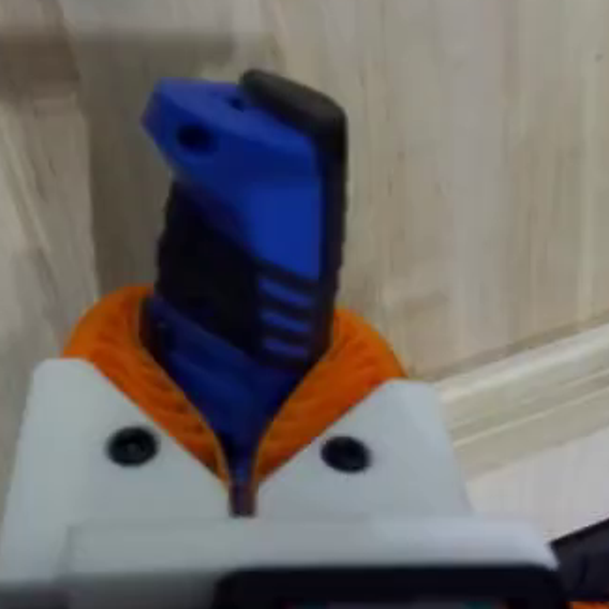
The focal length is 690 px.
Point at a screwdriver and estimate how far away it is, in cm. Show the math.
Pixel: (244, 250)
Opposite edges: (154, 293), (334, 293)
Size in the image = 334 - 154 = 180 px
True size ≈ 4.5 cm
Depth = focal length · true size / size in the image = 690 · 4.5 / 180 = 17.2 cm
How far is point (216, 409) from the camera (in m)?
0.17
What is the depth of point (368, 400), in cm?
15.4
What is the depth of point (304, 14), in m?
0.34
